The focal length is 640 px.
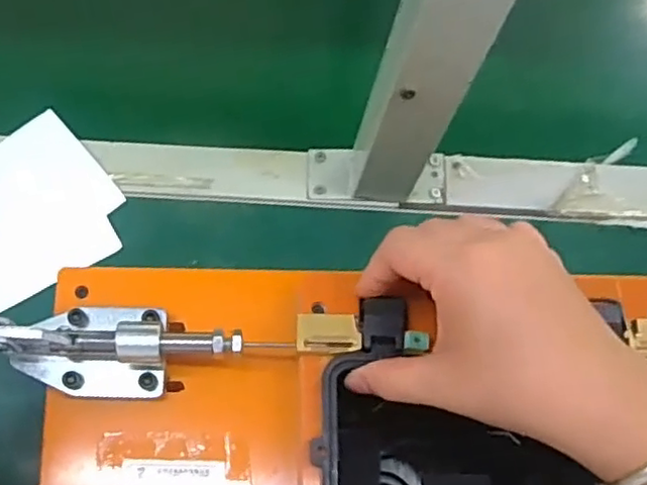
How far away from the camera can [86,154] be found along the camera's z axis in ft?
1.553

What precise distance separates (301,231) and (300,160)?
53 mm

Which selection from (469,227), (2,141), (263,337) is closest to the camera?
(469,227)

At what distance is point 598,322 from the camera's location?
0.289m

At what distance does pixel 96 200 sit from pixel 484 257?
297mm

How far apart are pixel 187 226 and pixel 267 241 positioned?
0.195 ft

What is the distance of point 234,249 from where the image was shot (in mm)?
471

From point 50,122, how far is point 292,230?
0.195 metres

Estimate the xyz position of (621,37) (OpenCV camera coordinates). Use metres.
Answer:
(0.629, -0.419, 1.604)

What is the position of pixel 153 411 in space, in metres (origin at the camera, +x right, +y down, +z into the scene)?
(-0.093, 0.092, 0.331)

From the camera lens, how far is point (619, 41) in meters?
1.613

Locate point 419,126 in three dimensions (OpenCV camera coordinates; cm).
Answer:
(5.1, -6.2, 39.8)

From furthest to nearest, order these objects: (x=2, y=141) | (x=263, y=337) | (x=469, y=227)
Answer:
1. (x=2, y=141)
2. (x=263, y=337)
3. (x=469, y=227)

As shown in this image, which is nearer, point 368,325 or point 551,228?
point 368,325

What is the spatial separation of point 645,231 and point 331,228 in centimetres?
22.1

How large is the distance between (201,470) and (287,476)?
0.046 m

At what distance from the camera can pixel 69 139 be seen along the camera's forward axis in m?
0.476

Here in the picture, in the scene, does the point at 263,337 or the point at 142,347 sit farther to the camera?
the point at 263,337

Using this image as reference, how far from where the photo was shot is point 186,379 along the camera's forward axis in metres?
0.342

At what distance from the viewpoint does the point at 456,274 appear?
0.912ft

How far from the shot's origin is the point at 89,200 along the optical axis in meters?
0.461

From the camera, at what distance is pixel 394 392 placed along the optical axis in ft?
1.005

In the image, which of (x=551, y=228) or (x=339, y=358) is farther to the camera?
(x=551, y=228)
